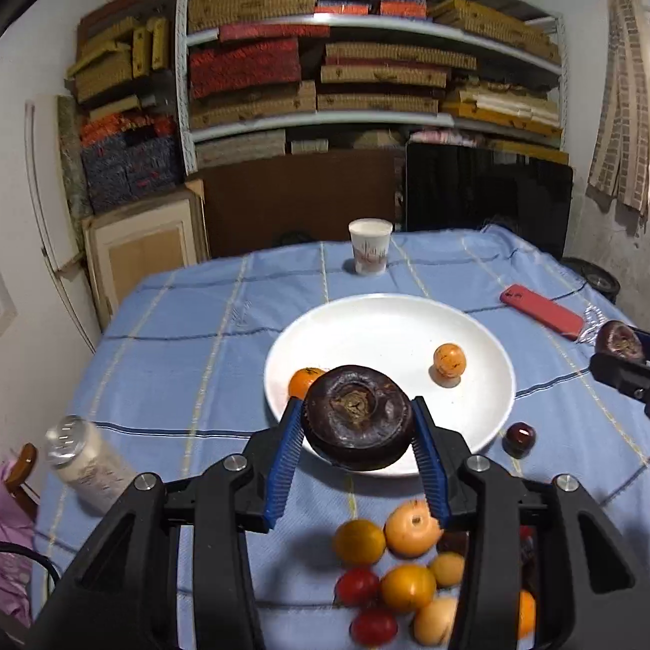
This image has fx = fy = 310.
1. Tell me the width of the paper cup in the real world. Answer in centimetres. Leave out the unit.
5.9
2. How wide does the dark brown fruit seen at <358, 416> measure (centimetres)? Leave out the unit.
3.7
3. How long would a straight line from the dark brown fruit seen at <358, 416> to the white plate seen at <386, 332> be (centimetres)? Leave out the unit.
28.8
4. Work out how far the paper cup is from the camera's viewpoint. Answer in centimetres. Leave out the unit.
47.1
